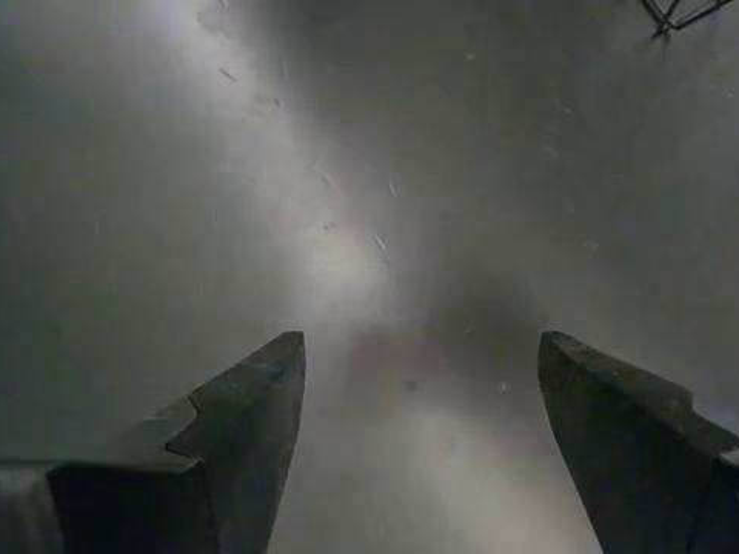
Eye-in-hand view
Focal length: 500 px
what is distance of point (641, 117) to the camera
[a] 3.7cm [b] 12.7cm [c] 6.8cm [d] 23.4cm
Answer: d
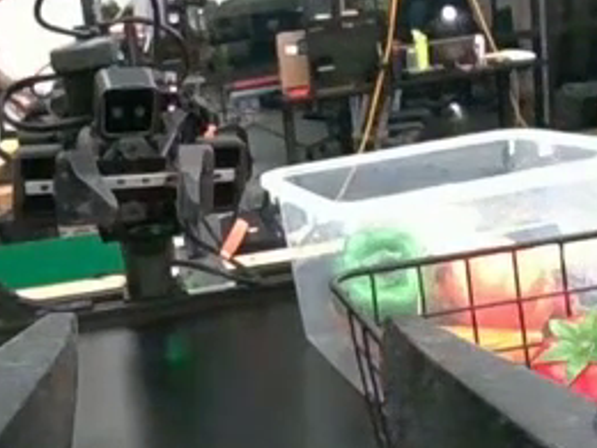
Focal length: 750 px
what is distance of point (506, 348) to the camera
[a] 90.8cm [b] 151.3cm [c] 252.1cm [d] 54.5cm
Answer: d
